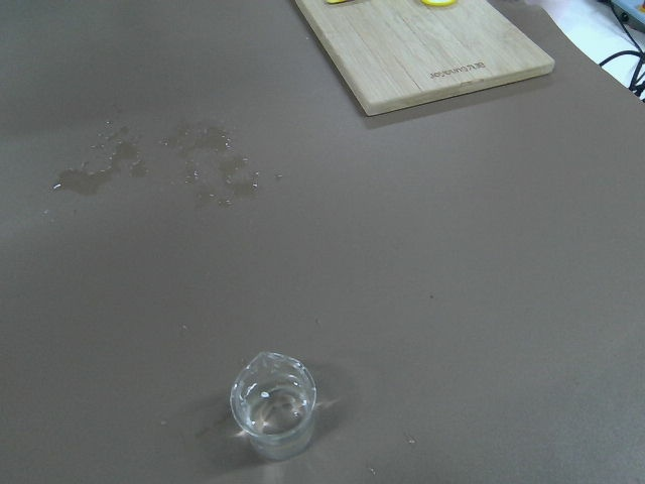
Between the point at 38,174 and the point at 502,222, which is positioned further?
the point at 38,174

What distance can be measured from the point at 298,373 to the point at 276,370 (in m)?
0.016

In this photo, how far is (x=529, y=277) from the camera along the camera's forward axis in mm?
389

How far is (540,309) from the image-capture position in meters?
0.372

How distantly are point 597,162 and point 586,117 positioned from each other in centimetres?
7.2

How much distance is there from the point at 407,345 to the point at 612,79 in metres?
0.436

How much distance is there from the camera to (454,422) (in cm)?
32.0

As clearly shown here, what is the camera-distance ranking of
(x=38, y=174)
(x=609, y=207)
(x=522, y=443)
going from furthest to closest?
(x=38, y=174) > (x=609, y=207) > (x=522, y=443)

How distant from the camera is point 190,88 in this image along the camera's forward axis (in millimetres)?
547

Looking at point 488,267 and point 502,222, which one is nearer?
point 488,267

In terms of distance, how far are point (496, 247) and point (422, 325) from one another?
105 millimetres

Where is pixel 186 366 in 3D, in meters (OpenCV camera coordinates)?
(-0.101, 0.093, 0.344)

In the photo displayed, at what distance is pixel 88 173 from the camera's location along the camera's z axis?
0.463 m

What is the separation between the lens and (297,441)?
0.938 ft

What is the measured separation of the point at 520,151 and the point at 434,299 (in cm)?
20.7

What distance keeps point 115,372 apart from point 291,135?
0.937 ft

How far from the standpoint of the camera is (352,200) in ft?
1.447

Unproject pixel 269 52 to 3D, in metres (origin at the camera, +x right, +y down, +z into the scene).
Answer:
(-0.069, -0.237, 0.590)

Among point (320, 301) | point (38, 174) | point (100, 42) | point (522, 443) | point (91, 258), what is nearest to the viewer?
point (522, 443)

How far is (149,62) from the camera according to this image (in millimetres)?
580

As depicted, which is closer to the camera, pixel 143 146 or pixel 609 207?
pixel 609 207

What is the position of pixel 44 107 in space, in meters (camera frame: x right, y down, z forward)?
(-0.316, -0.151, 0.527)

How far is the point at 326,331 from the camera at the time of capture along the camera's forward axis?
0.361m
